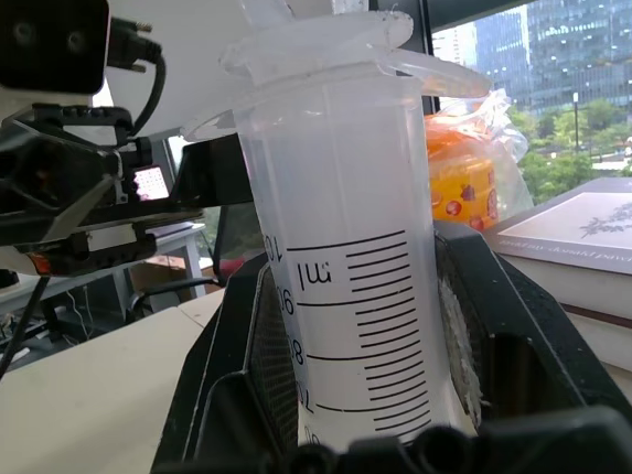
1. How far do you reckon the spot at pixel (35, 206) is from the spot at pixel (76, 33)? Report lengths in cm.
7.4
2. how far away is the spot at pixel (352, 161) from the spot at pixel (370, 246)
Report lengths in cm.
1.5
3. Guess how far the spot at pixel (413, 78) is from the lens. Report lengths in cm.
7.9
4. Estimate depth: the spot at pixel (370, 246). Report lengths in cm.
7.6
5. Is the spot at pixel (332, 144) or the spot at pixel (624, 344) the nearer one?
spot at pixel (332, 144)
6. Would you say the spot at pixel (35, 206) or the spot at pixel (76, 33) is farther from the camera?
spot at pixel (76, 33)
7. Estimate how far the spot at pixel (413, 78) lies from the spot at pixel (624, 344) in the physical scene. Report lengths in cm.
26.5
